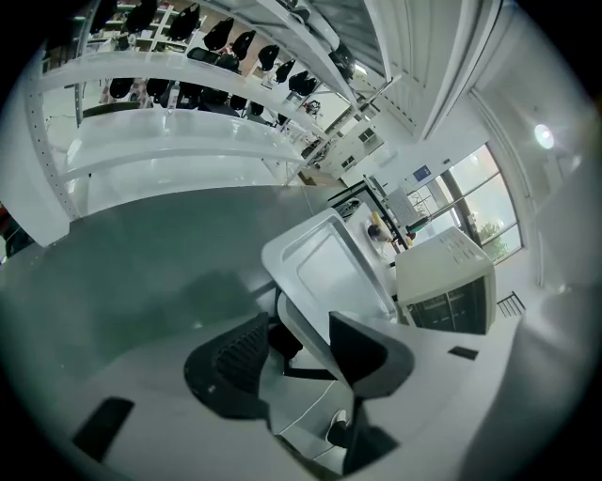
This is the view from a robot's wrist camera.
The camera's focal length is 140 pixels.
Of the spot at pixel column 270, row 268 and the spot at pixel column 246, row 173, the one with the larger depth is the spot at pixel column 246, row 173.
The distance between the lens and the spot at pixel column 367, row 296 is twenty-six centimetres.
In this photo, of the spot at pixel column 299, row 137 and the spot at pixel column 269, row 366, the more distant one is the spot at pixel column 299, row 137.
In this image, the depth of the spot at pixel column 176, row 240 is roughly sixty-eight centimetres.
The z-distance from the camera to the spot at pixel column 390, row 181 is three hundred thirty-five centimetres.
